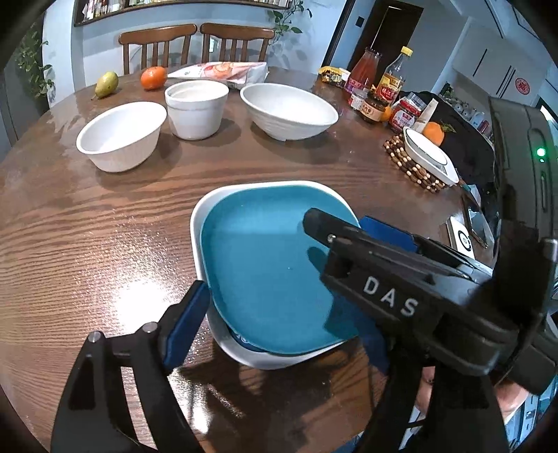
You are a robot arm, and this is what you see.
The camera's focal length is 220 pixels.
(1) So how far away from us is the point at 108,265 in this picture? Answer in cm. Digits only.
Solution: 13.3
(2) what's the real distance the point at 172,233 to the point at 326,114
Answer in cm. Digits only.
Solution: 26.3
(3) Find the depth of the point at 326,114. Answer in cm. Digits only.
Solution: 28.1
